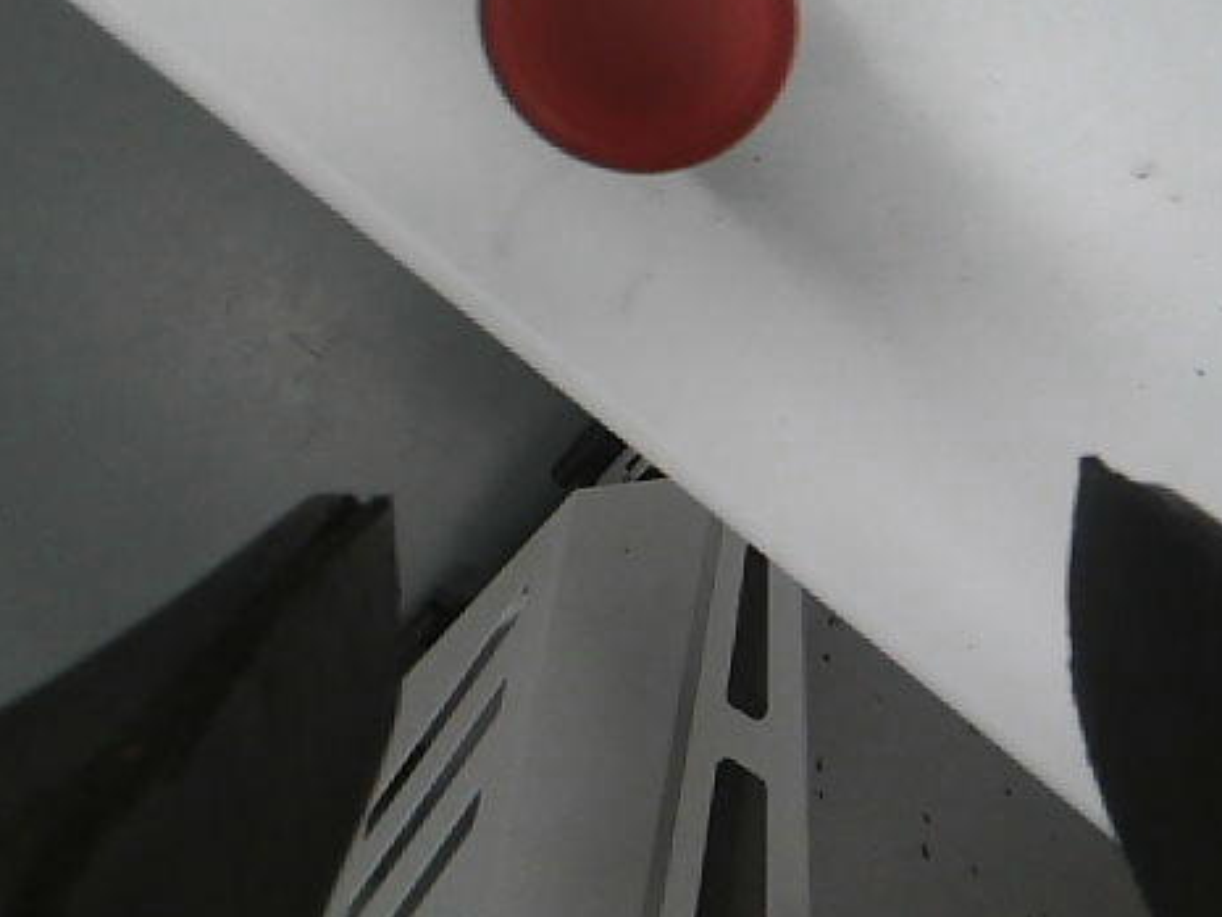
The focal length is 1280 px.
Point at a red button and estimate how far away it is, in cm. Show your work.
Location: (639, 22)
Edge pixels: (482, 13), (794, 13)
Apparent size = 794 - 482 = 312 px
Real size ≈ 3.8 cm
Depth = focal length * real size / apparent size = 1280 * 3.8 / 312 = 15.6 cm
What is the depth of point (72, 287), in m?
1.086
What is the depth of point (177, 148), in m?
1.050
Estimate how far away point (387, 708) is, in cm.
11.8
